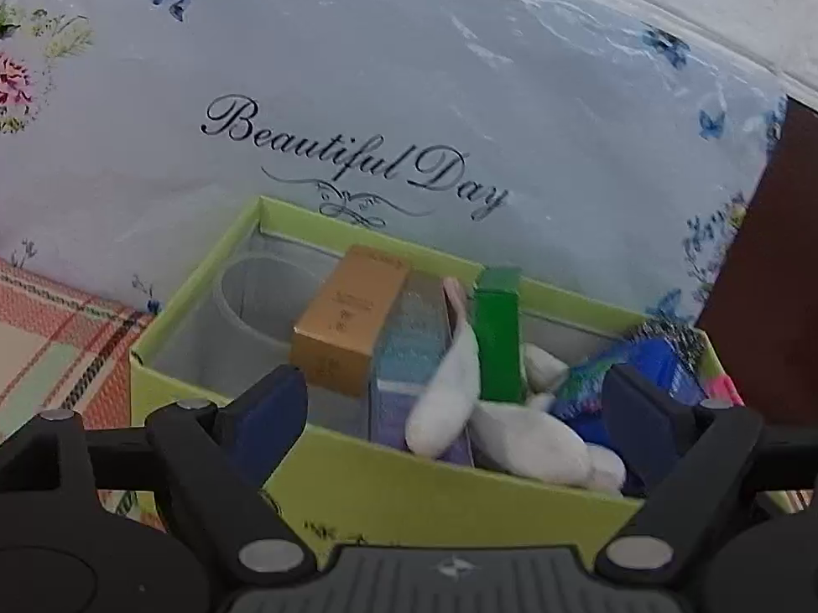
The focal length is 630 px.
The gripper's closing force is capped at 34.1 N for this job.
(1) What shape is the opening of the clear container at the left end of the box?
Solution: Round
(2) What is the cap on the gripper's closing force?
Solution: 34.1 N
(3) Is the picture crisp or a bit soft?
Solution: A bit soft
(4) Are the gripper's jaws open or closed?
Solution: Open
(5) How broad is the tan carton at pixel <350, 326>? I need it in cm.
Solution: about 3.1cm
(6) Estimate the distance from the camera to the tan carton at pixel <350, 326>. I need it in cm.
Solution: about 23.4cm
